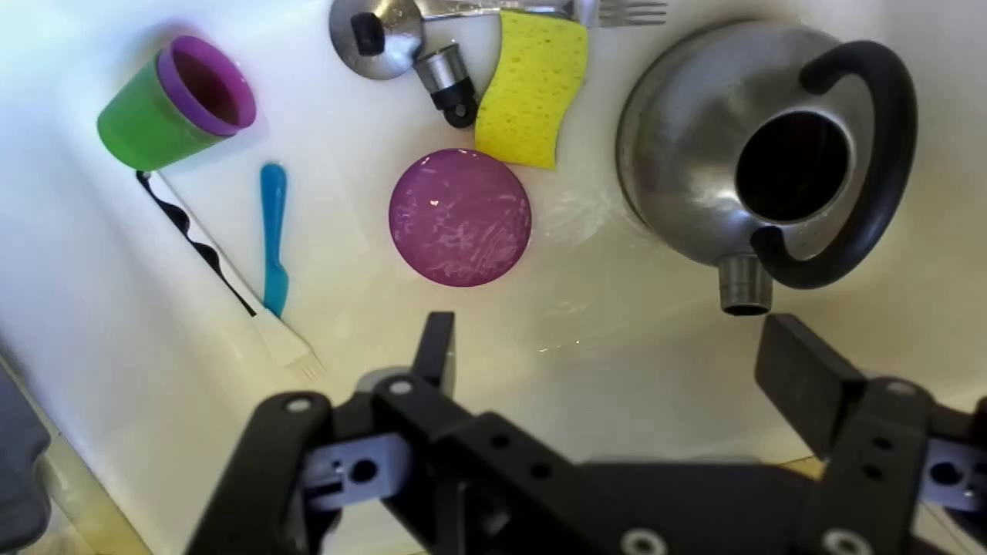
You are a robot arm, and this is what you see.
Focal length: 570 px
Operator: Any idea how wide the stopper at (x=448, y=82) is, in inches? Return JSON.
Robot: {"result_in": 1.4}
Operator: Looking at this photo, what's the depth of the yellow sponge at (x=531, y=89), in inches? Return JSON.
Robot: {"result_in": 18.0}
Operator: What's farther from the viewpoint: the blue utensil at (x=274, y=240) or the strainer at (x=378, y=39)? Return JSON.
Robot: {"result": "blue utensil"}
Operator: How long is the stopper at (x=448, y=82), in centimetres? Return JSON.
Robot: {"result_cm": 6.4}
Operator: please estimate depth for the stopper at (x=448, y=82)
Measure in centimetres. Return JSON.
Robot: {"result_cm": 44.8}
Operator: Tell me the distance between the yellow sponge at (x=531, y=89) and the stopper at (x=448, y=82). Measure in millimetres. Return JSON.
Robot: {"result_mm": 67}
